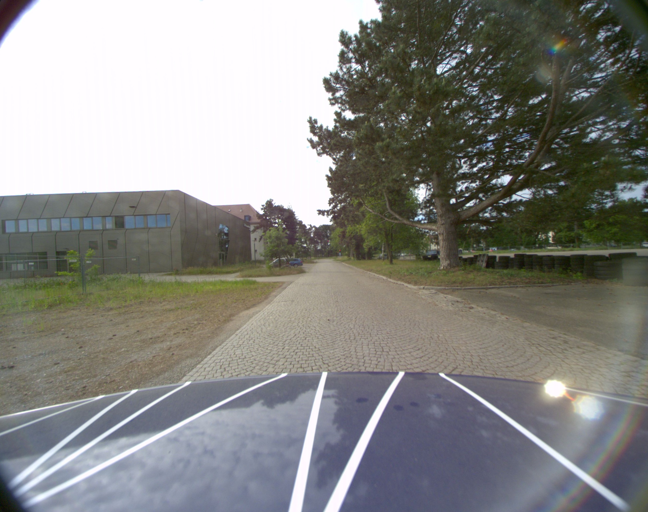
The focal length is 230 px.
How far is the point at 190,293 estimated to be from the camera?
11252 mm

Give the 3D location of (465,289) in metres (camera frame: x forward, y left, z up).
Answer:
(9.09, -5.61, -1.22)

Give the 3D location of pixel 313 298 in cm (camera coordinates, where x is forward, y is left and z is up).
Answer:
(913, 47, -160)

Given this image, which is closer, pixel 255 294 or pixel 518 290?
pixel 518 290

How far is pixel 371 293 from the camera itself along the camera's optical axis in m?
9.98

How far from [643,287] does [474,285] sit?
5.04 meters

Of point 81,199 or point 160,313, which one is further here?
point 81,199

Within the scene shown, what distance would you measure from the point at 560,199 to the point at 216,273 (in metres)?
24.9

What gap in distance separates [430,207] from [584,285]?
11.4 m

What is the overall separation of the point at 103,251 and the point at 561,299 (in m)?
39.7

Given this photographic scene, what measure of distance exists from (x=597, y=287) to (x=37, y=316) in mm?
19992

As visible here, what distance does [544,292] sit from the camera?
8.31m

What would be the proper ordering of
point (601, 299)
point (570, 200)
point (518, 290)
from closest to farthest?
point (570, 200)
point (601, 299)
point (518, 290)

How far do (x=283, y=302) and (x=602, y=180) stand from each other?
29.8 feet

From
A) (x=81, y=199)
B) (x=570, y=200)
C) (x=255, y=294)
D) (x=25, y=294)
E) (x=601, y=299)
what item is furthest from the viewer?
(x=81, y=199)

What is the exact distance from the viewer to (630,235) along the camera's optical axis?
388 inches

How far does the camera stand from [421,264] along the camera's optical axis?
2397 cm

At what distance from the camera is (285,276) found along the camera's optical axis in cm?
1995

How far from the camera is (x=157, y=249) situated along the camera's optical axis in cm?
2747

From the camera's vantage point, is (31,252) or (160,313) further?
(31,252)

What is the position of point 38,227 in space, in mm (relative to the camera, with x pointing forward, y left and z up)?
(29332, 36915, 3991)

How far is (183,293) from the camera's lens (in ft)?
34.9

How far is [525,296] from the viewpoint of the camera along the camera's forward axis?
302 inches
